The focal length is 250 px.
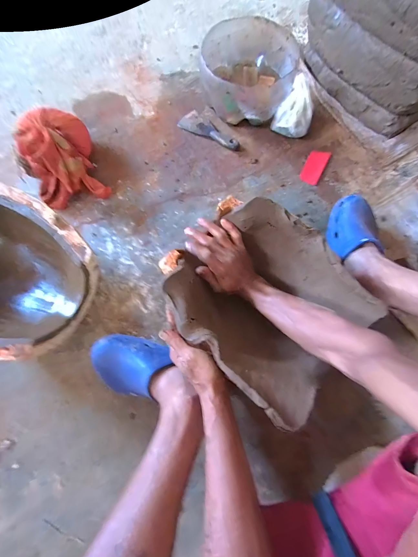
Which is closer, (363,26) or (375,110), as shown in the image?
(363,26)

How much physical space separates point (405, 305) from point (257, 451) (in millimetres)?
379

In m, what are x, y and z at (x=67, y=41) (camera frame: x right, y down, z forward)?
(-0.439, -0.733, 0.786)

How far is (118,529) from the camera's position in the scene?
302 mm

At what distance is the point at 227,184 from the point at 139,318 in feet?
1.31

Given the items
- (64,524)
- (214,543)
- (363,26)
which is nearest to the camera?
(214,543)

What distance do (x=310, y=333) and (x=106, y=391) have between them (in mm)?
417

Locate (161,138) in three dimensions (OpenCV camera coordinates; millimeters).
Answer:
(-130, -380, 691)

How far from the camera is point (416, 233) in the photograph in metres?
0.60

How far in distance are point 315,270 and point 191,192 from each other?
368 mm

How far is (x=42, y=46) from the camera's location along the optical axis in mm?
780

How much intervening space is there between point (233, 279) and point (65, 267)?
1.172ft

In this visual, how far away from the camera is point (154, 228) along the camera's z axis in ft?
2.06

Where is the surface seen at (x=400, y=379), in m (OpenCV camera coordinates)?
(0.199, 0.105, 0.264)

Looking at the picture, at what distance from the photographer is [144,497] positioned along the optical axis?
325 mm

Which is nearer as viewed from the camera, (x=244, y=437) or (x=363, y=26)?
(x=244, y=437)

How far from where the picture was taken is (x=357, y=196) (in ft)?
1.85

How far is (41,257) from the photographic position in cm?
56.3

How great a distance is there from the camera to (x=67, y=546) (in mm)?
444

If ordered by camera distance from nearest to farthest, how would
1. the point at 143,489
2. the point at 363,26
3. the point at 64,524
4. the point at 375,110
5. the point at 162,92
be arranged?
the point at 143,489
the point at 64,524
the point at 363,26
the point at 375,110
the point at 162,92

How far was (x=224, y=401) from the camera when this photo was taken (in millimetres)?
375

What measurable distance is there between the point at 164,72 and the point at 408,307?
888mm

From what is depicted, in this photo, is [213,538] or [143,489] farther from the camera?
[143,489]
